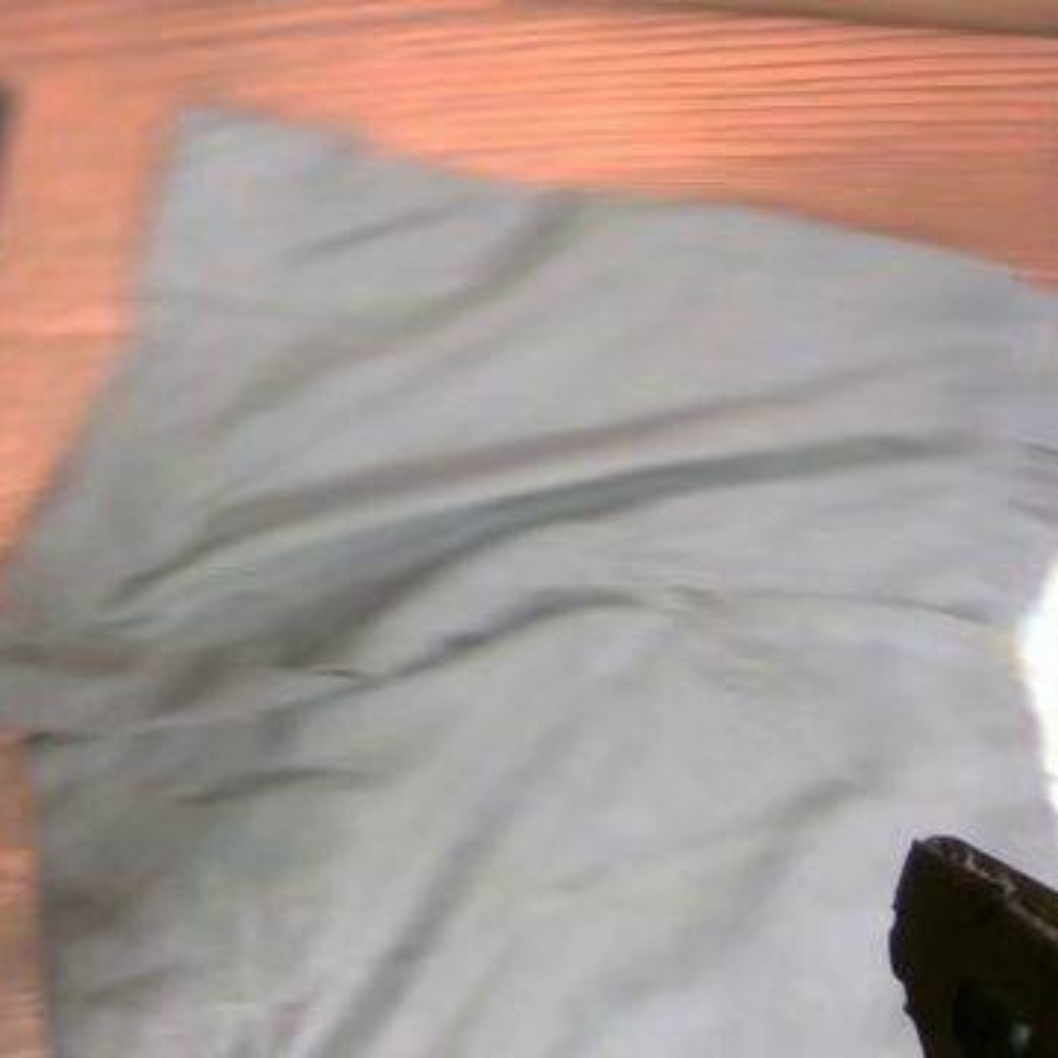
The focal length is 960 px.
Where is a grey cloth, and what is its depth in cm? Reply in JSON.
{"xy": [577, 495], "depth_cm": 45.1}
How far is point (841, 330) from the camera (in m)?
0.490
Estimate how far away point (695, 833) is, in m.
0.451
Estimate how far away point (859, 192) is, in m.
0.499
